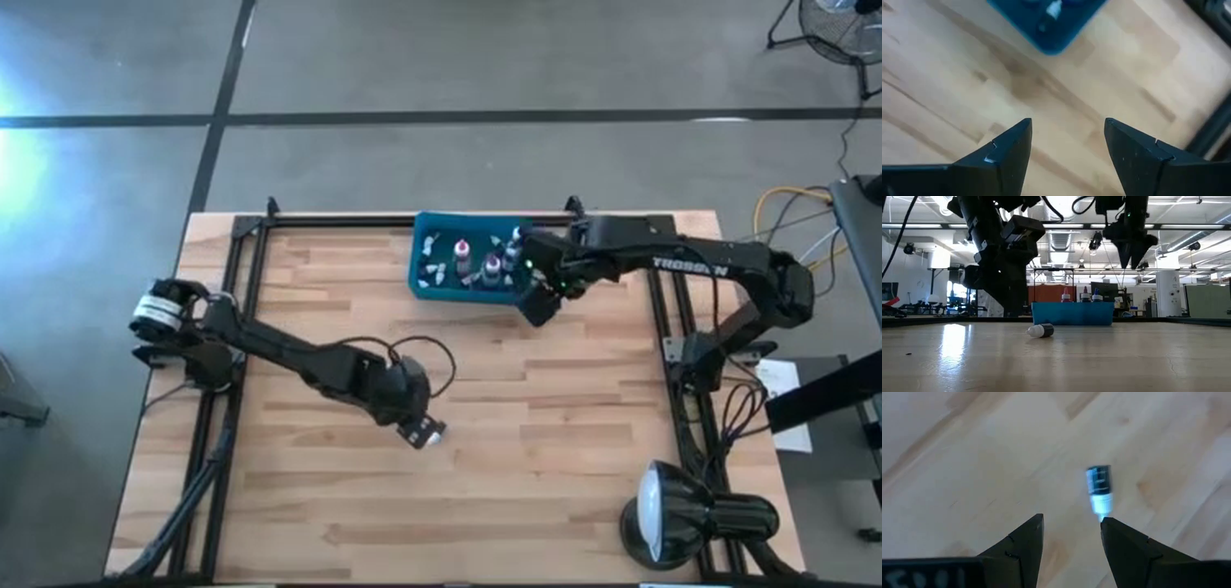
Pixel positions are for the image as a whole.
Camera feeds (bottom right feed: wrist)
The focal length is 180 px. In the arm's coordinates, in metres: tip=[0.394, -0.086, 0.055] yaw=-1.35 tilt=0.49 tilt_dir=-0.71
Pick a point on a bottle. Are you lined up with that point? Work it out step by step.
Bottle: pixel (1098, 485)
Spot straight below the gripper: (1049, 511)
Gap right in the image ≈ 0.036 m
Gap up in the image ≈ 0.022 m
Image right, in the arm's axes = (cos(yaw), sin(yaw)) = (cos(-1.35), sin(-1.35)) = (0.219, -0.976)
Image up, in the arm's axes = (-sin(yaw), cos(yaw)) = (0.976, 0.219)
Move = gap right × image right + gap up × image up = 0.036 × (0.219, -0.976) + 0.022 × (0.976, 0.219) = (0.029, -0.030) m
Target = tip + move = (0.394, -0.086) + (0.029, -0.030) = (0.423, -0.116) m
Length of the move = √(0.029² + (-0.030)²) = 0.042 m
Lined up (within 0.02 m)? 0.042 ≥ 0.02, so no
